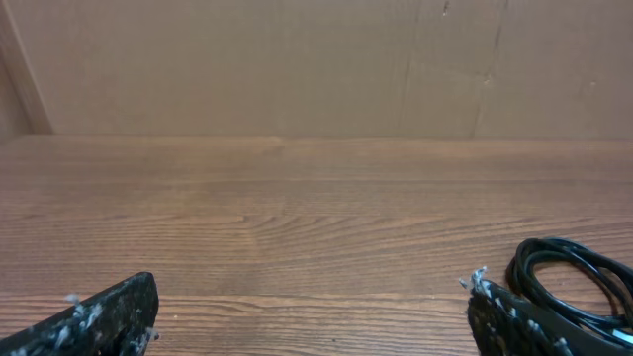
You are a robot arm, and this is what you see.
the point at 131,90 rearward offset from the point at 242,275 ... 0.268 metres
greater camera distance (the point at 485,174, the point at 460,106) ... the point at 460,106
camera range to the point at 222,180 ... 0.483 metres
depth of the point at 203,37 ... 0.543 metres
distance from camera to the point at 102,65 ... 0.567 metres
